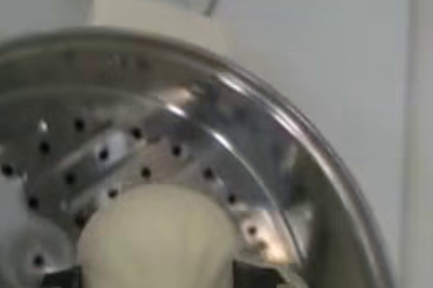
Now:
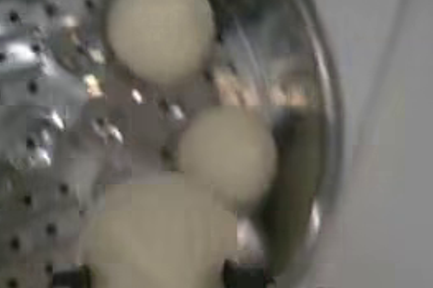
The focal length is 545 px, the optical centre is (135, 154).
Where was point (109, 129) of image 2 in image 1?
out of view
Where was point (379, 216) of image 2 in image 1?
out of view
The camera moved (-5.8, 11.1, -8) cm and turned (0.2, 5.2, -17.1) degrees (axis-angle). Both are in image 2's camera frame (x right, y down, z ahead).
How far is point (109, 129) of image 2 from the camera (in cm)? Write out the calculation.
Match in image 1: out of view, so can't triangulate
Estimated depth ≈ 37.6 cm
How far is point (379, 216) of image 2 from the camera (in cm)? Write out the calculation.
Match in image 1: out of view, so can't triangulate
Estimated depth ≈ 60.5 cm
